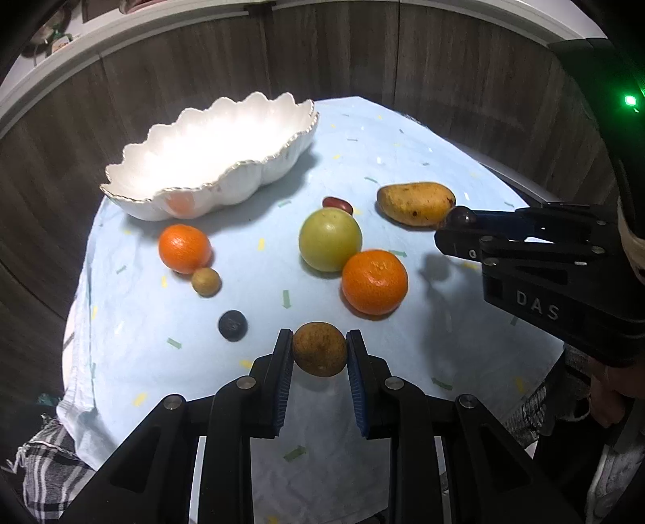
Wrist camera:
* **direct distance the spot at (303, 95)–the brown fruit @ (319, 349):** 69.7cm.
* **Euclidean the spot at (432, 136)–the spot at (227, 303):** 38.4cm.
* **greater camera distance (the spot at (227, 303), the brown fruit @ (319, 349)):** The spot at (227, 303).
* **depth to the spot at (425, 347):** 15.3cm.
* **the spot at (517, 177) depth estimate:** 38.9cm.
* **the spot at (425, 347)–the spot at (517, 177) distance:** 50.7cm.
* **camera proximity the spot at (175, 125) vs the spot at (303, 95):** The spot at (175, 125).
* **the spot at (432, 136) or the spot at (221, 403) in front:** The spot at (221, 403).
